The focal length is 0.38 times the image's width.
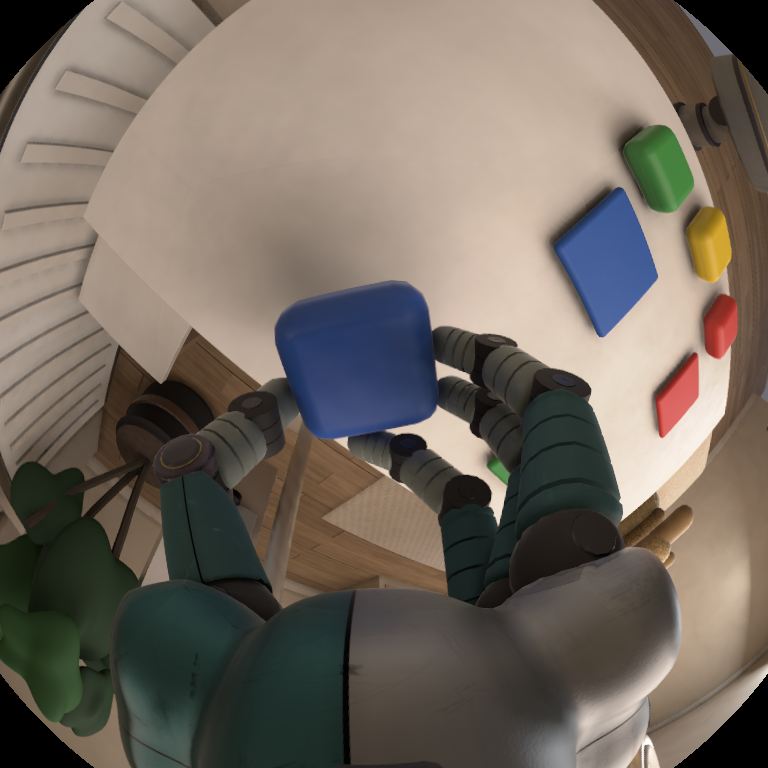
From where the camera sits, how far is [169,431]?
0.94 m

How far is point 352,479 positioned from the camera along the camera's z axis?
1.47 meters

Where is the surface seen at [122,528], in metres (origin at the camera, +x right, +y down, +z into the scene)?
(-0.925, 0.511, 0.634)

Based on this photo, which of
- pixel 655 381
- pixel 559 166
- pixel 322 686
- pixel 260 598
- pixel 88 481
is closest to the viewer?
pixel 322 686

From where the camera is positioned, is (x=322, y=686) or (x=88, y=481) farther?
(x=88, y=481)

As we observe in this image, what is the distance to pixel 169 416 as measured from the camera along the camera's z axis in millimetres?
977

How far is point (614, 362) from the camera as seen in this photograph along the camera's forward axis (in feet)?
0.99

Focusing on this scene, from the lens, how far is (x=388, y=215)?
8.74 inches

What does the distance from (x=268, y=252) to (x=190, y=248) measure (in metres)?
0.09

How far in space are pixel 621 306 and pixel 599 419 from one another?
18.2 centimetres

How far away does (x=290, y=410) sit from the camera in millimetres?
177

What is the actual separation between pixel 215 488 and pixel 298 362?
0.271 ft

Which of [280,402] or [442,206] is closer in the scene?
[280,402]

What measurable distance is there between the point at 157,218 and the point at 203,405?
117.1 cm

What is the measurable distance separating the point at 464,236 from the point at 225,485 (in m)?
0.26

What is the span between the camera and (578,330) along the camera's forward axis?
0.28 m

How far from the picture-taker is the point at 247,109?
158 mm

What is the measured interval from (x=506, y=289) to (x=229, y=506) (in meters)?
0.28

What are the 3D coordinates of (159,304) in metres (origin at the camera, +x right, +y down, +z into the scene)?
(-0.528, -0.187, 0.522)

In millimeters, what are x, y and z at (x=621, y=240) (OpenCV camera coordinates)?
(253, -153, 208)

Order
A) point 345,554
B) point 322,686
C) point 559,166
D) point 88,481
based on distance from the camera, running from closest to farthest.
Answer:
1. point 322,686
2. point 559,166
3. point 88,481
4. point 345,554

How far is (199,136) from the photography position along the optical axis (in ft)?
0.54

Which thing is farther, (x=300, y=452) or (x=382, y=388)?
(x=300, y=452)
